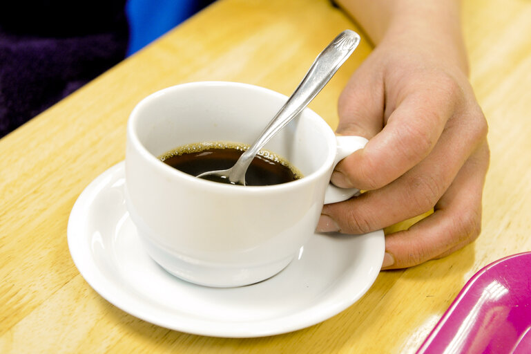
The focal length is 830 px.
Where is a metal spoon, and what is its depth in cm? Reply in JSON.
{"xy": [293, 103], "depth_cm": 36.5}
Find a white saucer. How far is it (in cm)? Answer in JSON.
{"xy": [211, 306], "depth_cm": 34.6}
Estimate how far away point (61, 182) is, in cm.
40.6
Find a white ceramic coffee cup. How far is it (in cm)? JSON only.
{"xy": [223, 210], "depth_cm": 31.6}
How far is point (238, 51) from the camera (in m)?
0.520
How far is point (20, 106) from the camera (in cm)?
51.5
